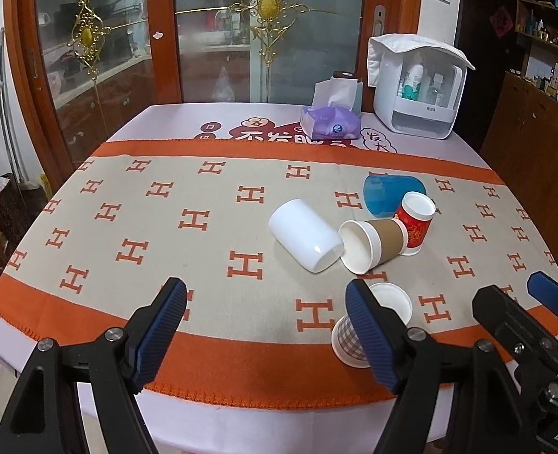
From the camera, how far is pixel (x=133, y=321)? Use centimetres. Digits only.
8.1
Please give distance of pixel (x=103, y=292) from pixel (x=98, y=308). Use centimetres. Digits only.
2.6
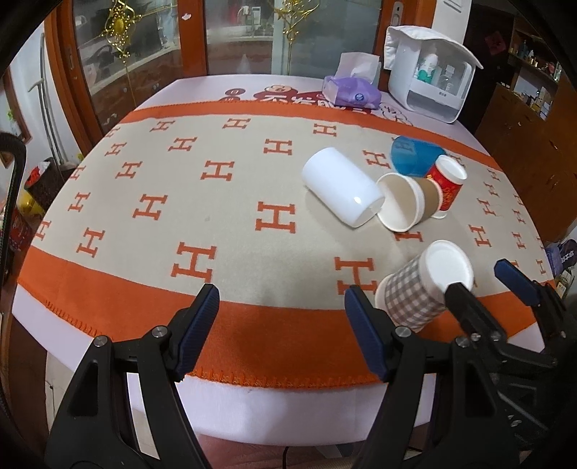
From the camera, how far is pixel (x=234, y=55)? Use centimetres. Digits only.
61.3
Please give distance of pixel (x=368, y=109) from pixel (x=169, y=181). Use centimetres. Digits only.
51.2
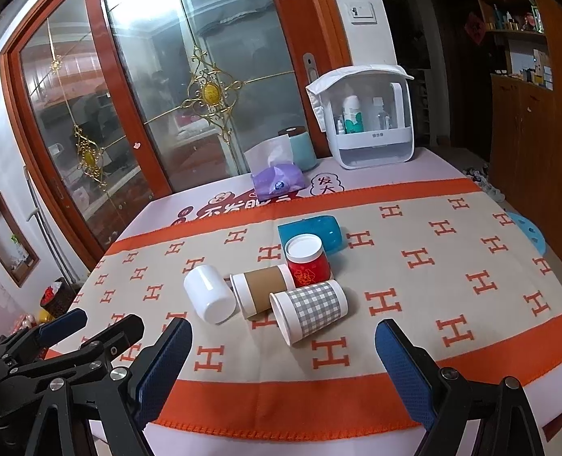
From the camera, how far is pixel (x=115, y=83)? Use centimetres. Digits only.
68.9
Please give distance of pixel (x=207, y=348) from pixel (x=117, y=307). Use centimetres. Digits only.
29.5
